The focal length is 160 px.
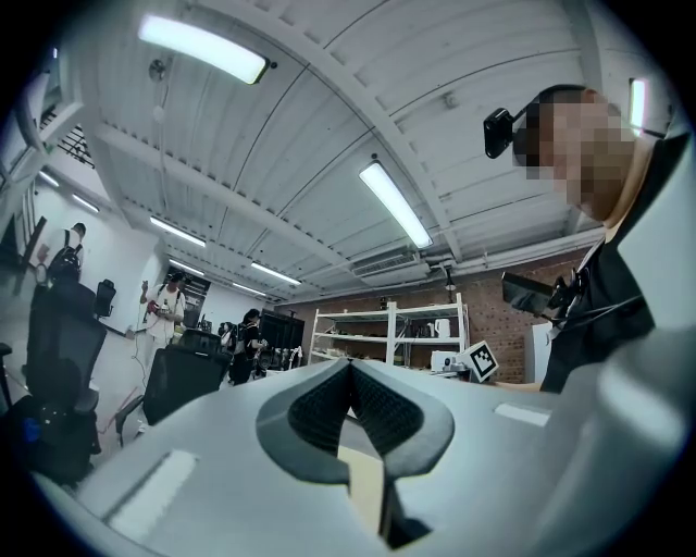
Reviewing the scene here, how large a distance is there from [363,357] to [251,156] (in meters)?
3.581

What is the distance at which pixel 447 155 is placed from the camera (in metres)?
1.176

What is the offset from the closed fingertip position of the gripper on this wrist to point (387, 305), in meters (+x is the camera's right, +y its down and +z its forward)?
(0.659, 0.423, 2.595)

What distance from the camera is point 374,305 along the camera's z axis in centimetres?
360.0

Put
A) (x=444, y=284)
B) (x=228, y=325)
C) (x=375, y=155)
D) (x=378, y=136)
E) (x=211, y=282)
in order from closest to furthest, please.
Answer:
(x=378, y=136) → (x=375, y=155) → (x=444, y=284) → (x=228, y=325) → (x=211, y=282)

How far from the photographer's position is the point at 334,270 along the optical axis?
3.798 metres

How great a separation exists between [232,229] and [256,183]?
56.31 inches

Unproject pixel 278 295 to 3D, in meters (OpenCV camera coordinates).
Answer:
(-2.528, 0.673, 5.714)

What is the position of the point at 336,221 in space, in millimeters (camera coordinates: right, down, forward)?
(-168, -807, 2303)

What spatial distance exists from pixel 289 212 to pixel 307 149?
3.406 feet

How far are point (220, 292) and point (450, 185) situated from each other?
21.916 feet

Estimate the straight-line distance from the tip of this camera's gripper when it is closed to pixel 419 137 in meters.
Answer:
1.713

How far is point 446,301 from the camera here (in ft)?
8.326

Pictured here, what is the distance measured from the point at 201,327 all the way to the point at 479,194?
560.3 cm

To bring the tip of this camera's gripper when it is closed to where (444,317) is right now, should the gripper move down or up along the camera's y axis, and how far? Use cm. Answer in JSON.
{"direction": "down", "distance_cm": 59.8}

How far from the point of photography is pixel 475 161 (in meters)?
1.137

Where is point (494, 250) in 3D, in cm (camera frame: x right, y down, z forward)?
(245.7, -44.2, 220.7)

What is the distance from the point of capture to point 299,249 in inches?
123.92

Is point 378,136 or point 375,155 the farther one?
point 375,155

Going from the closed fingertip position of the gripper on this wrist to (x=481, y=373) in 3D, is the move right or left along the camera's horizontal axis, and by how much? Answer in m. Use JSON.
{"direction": "right", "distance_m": 0.250}

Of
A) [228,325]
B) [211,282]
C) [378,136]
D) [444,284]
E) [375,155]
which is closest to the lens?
[378,136]

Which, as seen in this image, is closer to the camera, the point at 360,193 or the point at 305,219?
the point at 360,193

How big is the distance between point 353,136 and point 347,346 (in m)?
3.742

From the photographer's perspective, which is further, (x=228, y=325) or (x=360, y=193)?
(x=228, y=325)

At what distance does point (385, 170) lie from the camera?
44.74 inches

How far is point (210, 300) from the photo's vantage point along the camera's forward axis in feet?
14.967

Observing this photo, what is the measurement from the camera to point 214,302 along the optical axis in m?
4.662
